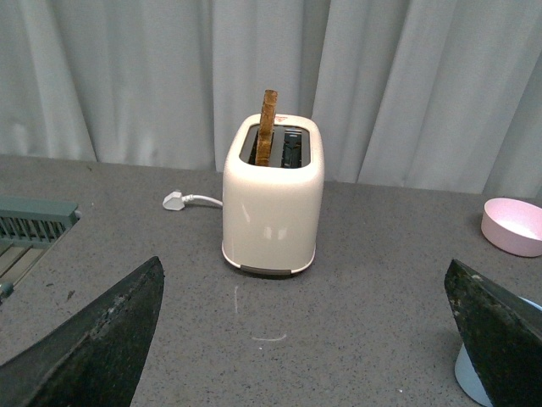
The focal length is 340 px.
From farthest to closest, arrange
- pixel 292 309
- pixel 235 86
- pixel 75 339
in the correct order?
pixel 235 86, pixel 292 309, pixel 75 339

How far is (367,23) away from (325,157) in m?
0.248

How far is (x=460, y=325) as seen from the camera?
0.093 meters

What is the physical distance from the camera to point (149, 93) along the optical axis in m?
0.658

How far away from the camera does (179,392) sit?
340mm

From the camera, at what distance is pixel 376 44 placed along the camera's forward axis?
58.4 cm

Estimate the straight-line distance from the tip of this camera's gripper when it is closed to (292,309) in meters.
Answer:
0.352

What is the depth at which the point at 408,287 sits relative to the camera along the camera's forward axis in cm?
47.6

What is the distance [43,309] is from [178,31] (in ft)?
1.577

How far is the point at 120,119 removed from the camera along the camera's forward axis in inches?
27.60

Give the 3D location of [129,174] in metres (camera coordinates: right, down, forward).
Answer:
(-0.296, -0.072, 0.710)

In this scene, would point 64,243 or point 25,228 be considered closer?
point 64,243

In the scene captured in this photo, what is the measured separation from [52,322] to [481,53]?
746 mm

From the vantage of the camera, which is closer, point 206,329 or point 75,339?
point 75,339

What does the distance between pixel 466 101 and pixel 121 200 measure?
25.76 inches

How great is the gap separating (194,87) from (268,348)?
1.609 feet

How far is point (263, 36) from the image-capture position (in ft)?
1.883

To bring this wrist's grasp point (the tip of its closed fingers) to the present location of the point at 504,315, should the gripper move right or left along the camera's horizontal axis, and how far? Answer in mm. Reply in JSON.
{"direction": "right", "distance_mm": 44}

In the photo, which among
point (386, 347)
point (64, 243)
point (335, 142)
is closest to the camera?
point (386, 347)

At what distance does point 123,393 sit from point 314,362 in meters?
0.334

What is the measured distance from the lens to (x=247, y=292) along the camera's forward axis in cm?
45.2

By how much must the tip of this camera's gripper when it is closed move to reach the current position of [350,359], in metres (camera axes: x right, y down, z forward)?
(0.080, 0.152, 0.280)

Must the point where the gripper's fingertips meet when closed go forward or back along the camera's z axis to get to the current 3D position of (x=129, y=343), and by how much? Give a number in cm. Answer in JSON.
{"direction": "back", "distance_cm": 2.2}

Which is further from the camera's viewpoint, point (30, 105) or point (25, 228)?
point (30, 105)

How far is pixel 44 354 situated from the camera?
6.2cm

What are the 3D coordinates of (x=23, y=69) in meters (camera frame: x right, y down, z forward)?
(-0.484, -0.271, 0.655)

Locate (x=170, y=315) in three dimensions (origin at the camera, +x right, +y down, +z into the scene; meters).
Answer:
(-0.124, 0.131, 0.416)
